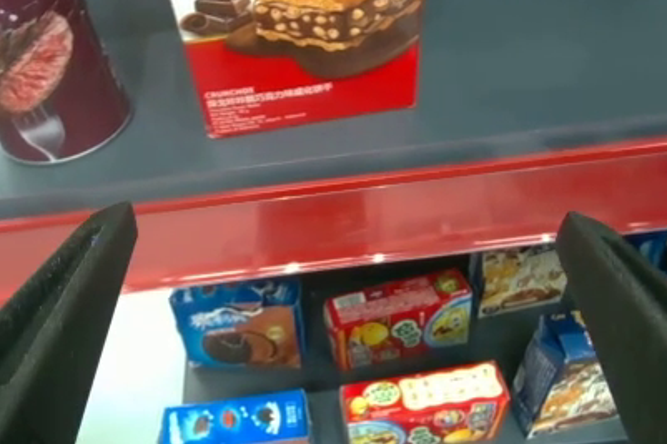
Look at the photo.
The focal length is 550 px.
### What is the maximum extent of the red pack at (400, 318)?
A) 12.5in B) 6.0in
B)

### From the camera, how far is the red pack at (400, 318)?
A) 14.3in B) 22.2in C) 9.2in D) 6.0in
B)

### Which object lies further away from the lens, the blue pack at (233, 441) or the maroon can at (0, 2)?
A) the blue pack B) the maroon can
A)

